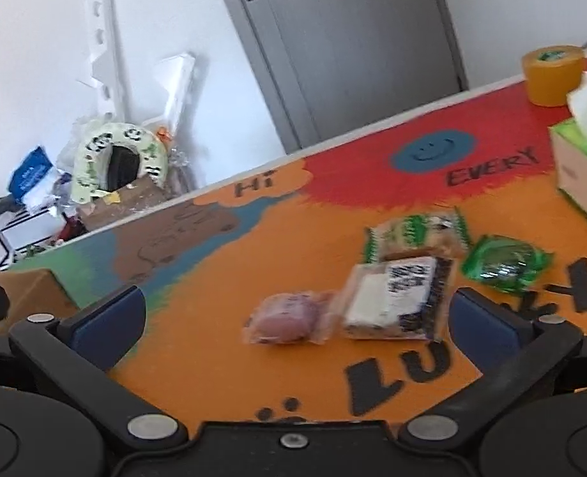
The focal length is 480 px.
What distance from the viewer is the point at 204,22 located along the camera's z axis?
5.735ft

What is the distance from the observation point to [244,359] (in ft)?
1.085

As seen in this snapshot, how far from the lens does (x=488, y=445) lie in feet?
0.180

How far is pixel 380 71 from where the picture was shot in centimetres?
189.0

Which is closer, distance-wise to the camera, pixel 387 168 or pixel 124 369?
pixel 124 369

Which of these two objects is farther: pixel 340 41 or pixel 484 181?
pixel 340 41

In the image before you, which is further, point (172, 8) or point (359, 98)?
point (359, 98)

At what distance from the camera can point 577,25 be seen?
35.76 inches

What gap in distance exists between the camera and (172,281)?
0.459 m

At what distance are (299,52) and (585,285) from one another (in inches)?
69.53

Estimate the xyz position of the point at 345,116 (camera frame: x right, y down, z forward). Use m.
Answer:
(0.221, -0.516, 1.981)

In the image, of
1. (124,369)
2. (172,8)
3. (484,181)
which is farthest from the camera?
(172,8)

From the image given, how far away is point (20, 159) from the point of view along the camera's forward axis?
199.2cm

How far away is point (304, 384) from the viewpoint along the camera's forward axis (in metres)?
0.291

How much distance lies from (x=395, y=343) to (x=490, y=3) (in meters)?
1.450

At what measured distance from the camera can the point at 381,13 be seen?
176.6cm

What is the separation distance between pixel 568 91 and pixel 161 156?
1.502 meters

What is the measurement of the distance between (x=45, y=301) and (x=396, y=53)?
1.845m

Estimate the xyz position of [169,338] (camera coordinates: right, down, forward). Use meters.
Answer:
(-0.101, 0.084, 0.381)

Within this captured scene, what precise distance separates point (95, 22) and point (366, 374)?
1.896 m

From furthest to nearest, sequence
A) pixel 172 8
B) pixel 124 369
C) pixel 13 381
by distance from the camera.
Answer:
pixel 172 8 > pixel 124 369 > pixel 13 381

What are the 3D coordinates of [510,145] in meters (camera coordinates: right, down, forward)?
(0.214, -0.086, 0.430)

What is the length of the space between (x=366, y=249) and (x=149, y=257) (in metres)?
0.271
